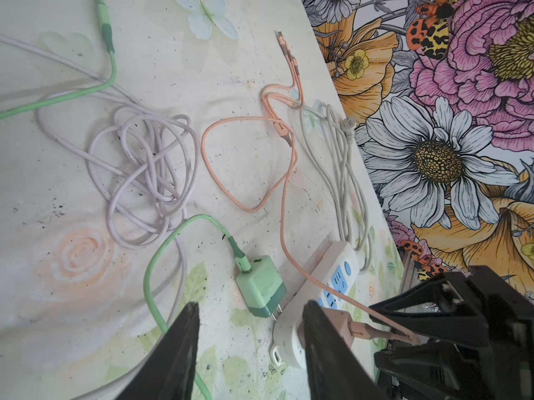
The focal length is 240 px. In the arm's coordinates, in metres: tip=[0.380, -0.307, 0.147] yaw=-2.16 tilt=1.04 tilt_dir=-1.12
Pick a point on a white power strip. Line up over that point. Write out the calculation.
White power strip: at (336, 271)
Where the gripper would land: (141, 301)
Gap right in the image ≈ 0.252 m
Gap up in the image ≈ 0.025 m
Image right, in the arm's axes = (cos(yaw), sin(yaw)) = (cos(-2.16), sin(-2.16)) = (-0.556, -0.831)
Image up, in the arm's axes = (-sin(yaw), cos(yaw)) = (0.831, -0.556)
Move = gap right × image right + gap up × image up = 0.252 × (-0.556, -0.831) + 0.025 × (0.831, -0.556) = (-0.119, -0.223) m
Goal = tip + move = (0.380, -0.307) + (-0.119, -0.223) = (0.261, -0.530) m
Distance to move = √((-0.119)² + (-0.223)²) = 0.253 m
Lined up before the move (within 0.02 m)? 0.253 ≥ 0.02, so no
